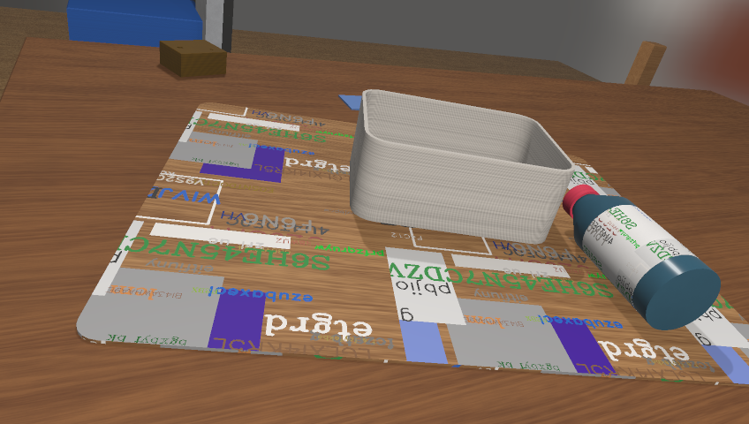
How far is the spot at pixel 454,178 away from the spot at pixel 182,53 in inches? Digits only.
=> 15.2
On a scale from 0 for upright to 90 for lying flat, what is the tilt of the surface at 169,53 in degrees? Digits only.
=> 1
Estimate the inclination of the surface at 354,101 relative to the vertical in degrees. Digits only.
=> 90
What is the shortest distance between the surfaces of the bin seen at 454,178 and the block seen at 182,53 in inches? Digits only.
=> 9.9
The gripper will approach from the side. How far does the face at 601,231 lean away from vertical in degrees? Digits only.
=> 21
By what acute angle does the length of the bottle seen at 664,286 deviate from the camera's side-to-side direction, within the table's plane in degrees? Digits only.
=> 78
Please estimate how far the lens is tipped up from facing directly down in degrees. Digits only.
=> 60
